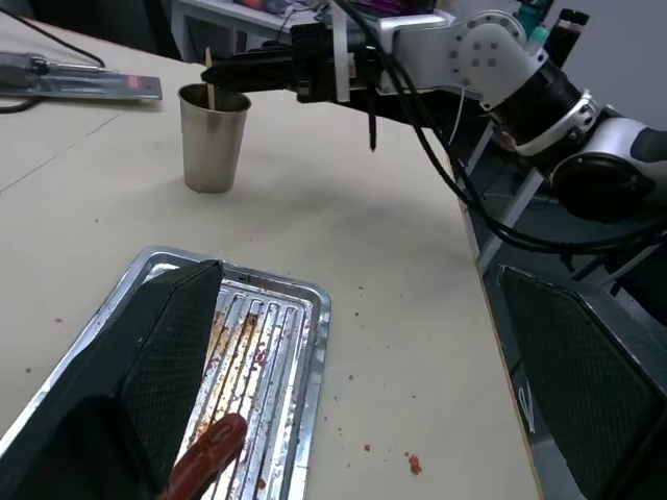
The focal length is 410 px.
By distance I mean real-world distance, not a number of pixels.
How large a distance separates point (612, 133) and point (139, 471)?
1.275 feet

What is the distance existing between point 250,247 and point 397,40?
0.206 metres

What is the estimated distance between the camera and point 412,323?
327 mm

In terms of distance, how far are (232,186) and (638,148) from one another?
0.357 metres

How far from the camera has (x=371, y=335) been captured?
306 millimetres

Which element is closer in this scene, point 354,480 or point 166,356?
point 166,356

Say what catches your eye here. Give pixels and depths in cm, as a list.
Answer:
- sausage [203,458]: 19.6 cm

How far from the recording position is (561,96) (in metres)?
0.323

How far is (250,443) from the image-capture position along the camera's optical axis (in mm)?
218

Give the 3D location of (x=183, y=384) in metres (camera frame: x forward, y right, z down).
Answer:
(0.077, -0.027, 0.025)

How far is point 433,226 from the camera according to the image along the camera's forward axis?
1.479ft

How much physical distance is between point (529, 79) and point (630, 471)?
329mm

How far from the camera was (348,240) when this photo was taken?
1.290 ft

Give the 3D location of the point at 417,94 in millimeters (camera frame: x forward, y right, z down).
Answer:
(328, 71, -127)

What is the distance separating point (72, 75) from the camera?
0.455 meters

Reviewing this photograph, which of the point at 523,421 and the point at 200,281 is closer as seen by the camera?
the point at 200,281

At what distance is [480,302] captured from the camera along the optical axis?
368mm
